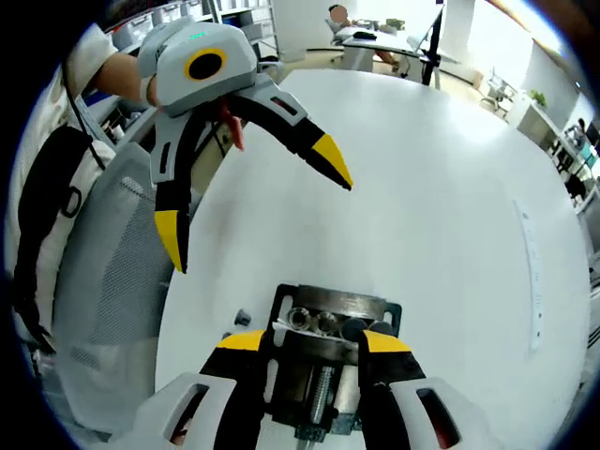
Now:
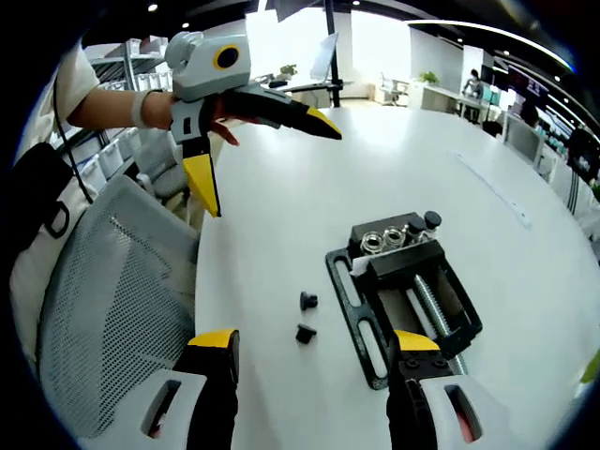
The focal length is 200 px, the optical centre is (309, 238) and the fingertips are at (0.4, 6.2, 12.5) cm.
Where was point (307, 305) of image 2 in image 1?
[239, 322]
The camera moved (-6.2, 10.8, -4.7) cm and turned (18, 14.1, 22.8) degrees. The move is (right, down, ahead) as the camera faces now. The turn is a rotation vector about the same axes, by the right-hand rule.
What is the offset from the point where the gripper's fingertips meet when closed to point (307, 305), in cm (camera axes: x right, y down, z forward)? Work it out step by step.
Same point in image 1: (239, 322)
Lens distortion: too large to triangulate
Estimated depth ≈ 18.0 cm
Right of the camera ≈ -0.1 cm
Down from the camera ≈ 6.3 cm
Offset = (right, down, depth) - fingertips = (-0.1, 6.3, 18.0) - (0.4, 6.2, 12.5) = (-0.5, 0.1, 5.5) cm
Would closing now pinch that exact spot? no
